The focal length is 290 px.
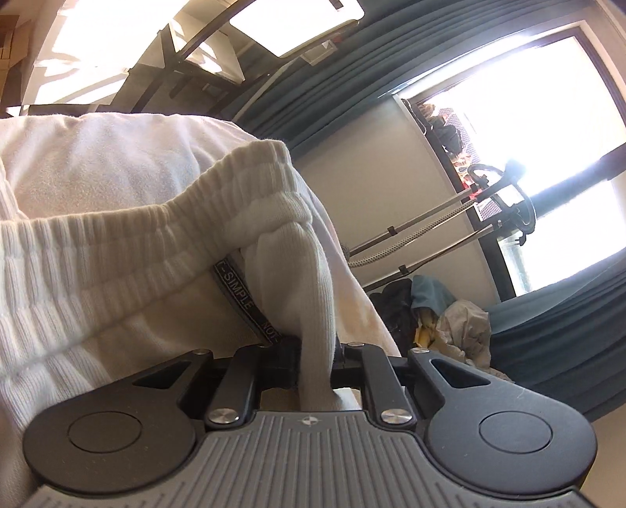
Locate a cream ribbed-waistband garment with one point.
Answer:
(117, 250)

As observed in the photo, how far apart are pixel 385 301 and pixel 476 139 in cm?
104.4

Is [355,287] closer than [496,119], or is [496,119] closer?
[355,287]

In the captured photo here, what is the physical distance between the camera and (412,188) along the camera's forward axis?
52.77 inches

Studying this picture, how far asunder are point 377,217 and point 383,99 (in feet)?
1.98

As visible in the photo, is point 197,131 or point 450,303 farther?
point 450,303

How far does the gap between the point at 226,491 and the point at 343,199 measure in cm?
150.4

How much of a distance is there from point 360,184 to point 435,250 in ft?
1.66

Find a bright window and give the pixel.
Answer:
[548,117]

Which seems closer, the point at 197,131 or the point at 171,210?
the point at 171,210

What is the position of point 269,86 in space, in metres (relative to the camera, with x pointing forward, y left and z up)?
(1.327, 0.212, 0.910)

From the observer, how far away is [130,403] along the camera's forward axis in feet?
0.19

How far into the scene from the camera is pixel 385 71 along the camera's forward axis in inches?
45.01

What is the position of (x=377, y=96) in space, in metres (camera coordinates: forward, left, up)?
(1.195, -0.315, 0.772)

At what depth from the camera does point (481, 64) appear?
1118 millimetres

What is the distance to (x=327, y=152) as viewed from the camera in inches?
57.60

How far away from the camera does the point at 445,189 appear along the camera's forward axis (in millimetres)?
1281

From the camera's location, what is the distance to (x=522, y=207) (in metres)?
0.84

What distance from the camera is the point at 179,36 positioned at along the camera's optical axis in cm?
70.7
